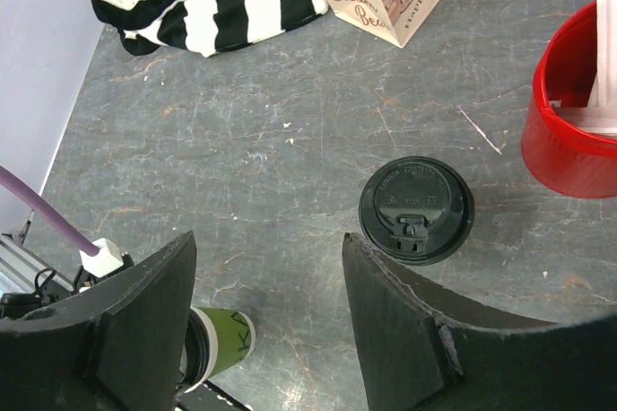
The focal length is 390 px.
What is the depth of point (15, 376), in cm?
5.1
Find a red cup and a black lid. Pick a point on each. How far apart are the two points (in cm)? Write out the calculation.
Red cup: at (589, 166), depth ≈ 26.8 cm
Black lid: at (415, 204), depth ≈ 30.9 cm
Difference across the image ≈ 11.0 cm
Depth difference = 30.9 − 26.8 = 4.1 cm
Total distance = √(difference across the image² + depth difference²) = √(11.0² + 4.1²) = 11.7 cm
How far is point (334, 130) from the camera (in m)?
0.488
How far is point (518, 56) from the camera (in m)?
0.401
